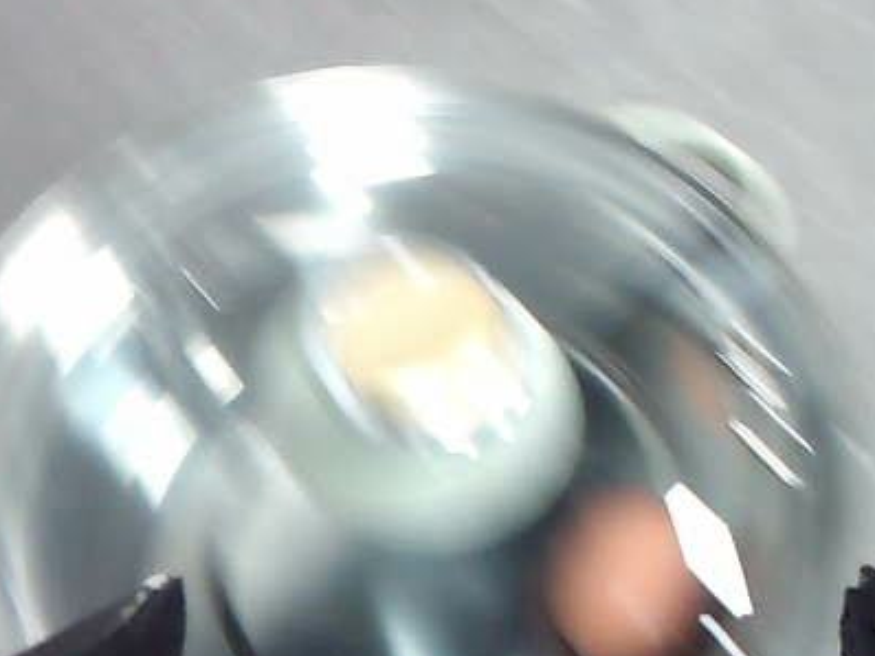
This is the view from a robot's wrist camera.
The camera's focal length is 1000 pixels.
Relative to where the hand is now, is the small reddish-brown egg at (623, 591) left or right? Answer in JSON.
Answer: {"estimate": "right"}
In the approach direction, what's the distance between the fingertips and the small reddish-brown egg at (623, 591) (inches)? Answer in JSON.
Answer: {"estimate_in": 6.6}
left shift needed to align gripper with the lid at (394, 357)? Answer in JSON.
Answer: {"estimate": true}
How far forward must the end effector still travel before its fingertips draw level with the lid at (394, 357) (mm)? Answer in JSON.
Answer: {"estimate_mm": 88}
